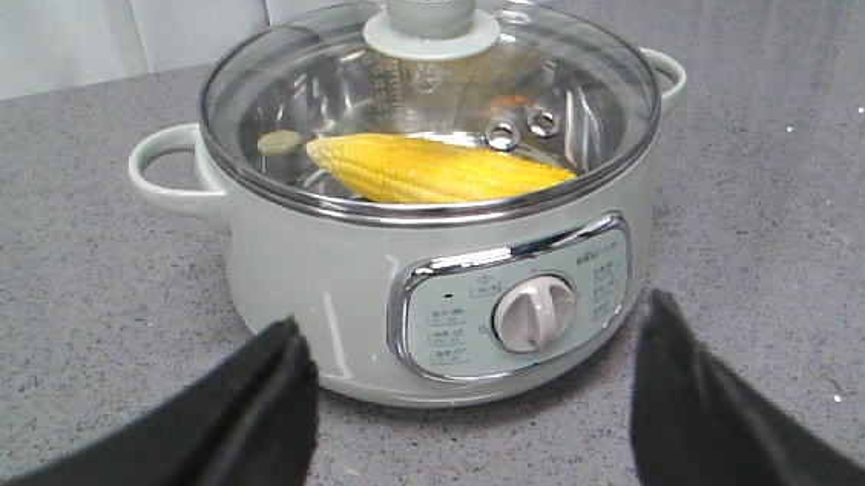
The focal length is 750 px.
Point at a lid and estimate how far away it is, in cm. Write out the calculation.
Pixel: (437, 62)
Endpoints: (203, 95), (657, 95)
Apparent span = 657 - 203 = 454 px
True span ≈ 23.2 cm
Depth = focal length · true span / apparent span = 750 · 23.2 / 454 = 38.3 cm
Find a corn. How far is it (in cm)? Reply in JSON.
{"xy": [396, 169], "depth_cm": 42.9}
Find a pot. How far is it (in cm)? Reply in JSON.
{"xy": [465, 302], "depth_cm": 32.2}
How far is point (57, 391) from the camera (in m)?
0.405
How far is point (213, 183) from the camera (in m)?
0.353
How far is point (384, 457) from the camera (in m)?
0.372
